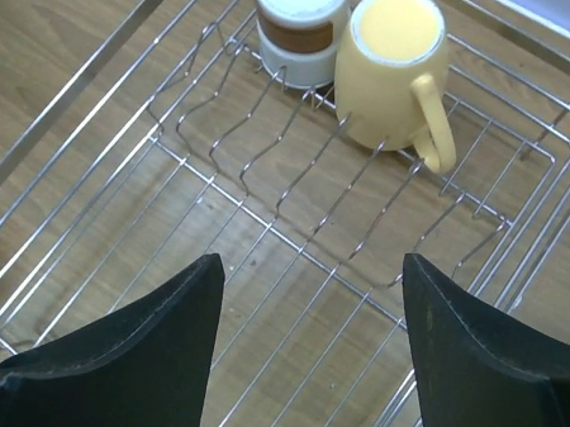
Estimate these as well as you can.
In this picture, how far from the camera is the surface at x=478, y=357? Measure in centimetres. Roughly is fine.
7
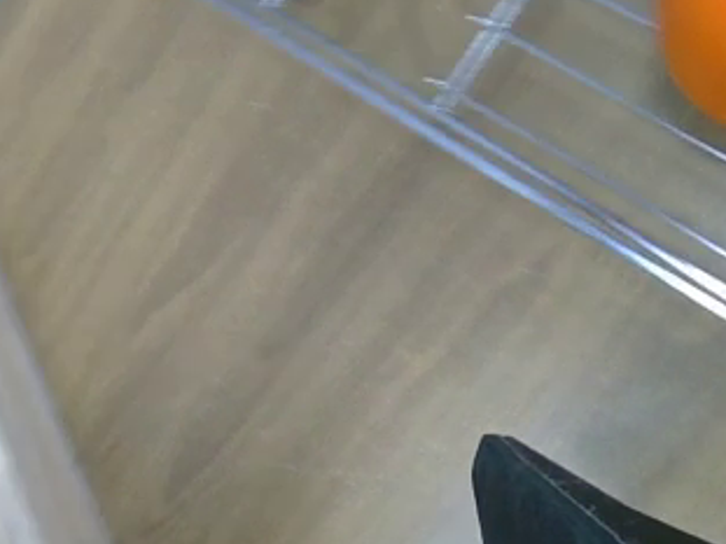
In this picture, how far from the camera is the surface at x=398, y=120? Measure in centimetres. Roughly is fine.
44
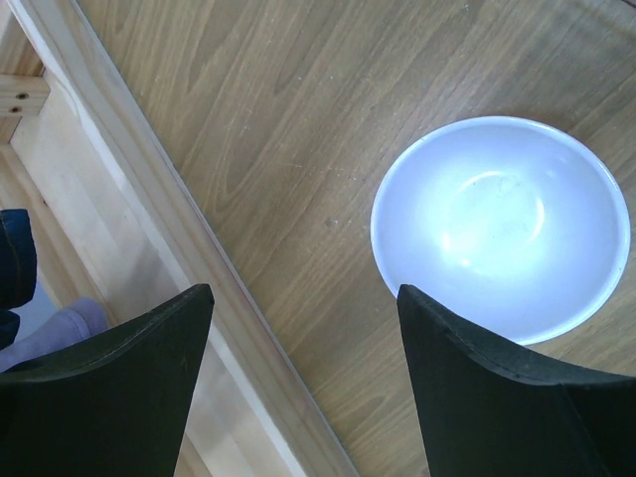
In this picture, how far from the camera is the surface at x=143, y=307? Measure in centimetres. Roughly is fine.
44
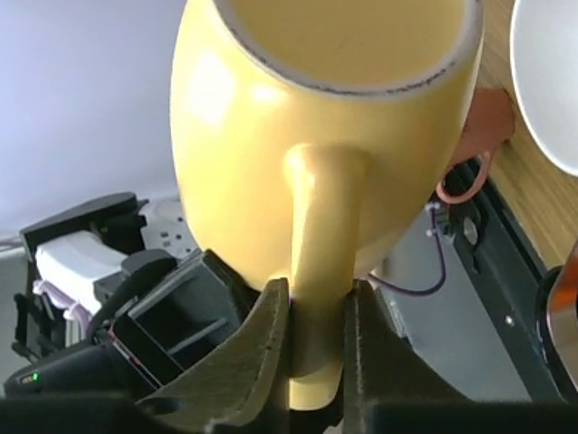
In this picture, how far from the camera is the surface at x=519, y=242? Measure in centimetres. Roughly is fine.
51
